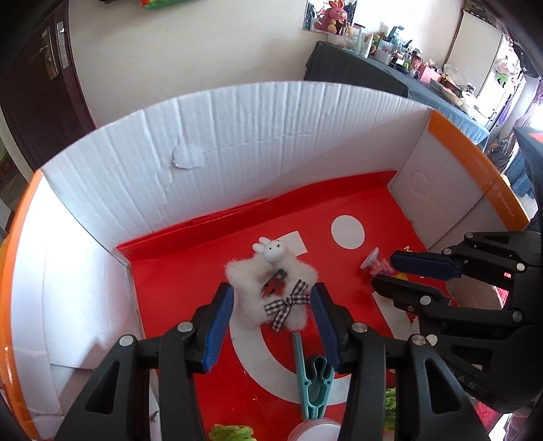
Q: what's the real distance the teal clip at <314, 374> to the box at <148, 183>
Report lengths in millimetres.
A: roughly 146 millimeters
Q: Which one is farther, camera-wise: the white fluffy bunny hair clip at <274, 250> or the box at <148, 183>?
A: the white fluffy bunny hair clip
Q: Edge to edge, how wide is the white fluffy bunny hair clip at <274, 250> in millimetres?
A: roughly 14 millimeters
